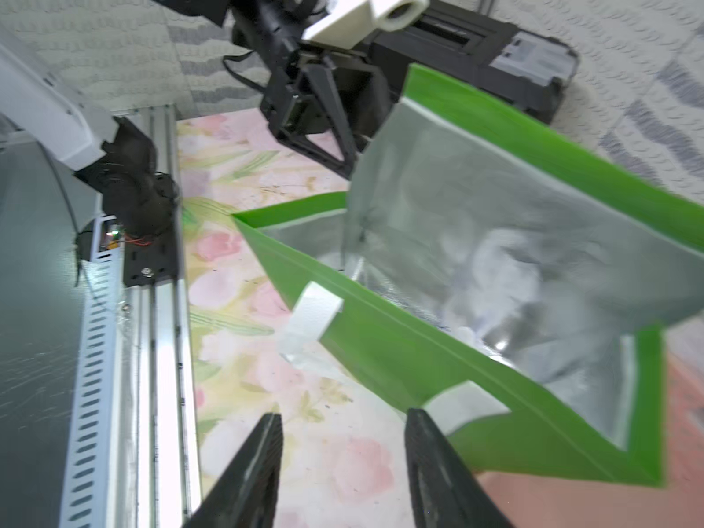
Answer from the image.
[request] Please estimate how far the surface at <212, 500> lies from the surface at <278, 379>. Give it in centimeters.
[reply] It comes to 32.5 cm.
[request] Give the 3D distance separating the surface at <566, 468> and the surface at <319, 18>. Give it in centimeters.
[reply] About 33.9 cm apart.
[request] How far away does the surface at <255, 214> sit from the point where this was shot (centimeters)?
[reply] Approximately 17.9 cm.
